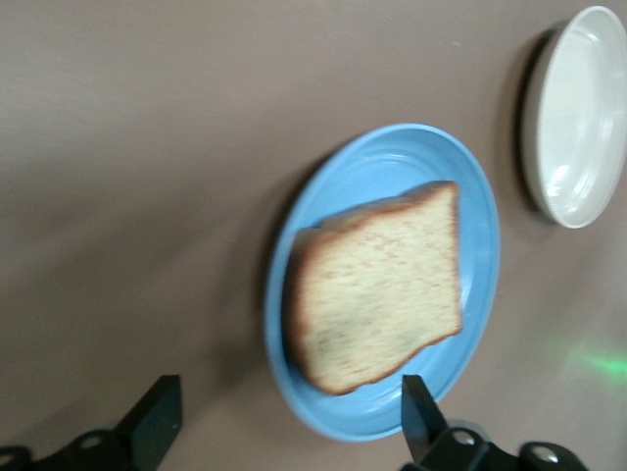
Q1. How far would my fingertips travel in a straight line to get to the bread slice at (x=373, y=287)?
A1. 3.1 inches

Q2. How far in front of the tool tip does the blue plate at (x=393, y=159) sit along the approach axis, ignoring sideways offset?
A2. 3.3 inches

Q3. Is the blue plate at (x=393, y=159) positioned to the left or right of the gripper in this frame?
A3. right

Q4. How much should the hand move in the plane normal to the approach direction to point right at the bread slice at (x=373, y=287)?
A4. right by 1.7 inches / up by 1.2 inches

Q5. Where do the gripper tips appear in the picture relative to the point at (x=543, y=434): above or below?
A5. above

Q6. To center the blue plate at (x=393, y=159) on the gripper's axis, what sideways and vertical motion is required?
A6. right by 2.3 inches / up by 4.2 inches

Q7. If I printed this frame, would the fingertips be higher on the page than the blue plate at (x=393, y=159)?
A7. no

